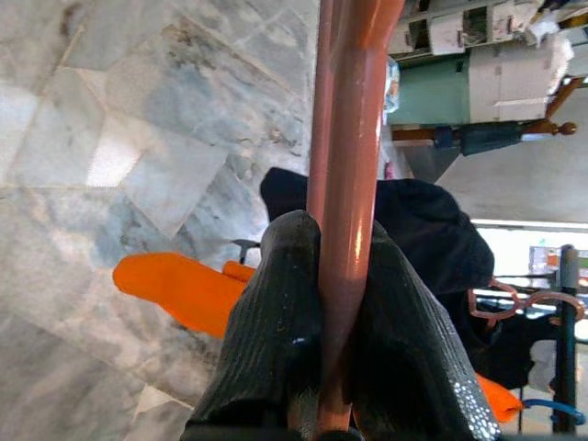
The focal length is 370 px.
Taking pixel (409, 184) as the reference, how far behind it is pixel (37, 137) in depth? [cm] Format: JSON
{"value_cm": 21.9}
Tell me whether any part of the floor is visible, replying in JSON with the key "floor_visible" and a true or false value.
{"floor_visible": true}
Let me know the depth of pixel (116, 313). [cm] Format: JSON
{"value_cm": 82.9}
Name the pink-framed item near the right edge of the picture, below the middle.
It looks like a pair of glasses.
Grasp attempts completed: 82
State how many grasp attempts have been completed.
82 grasp attempts have been completed.
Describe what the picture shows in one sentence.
A dark gripper holds a shiny reddish-brown bar above a marble-patterned floor, with orange and dark items behind it and a cluttered room on the right.
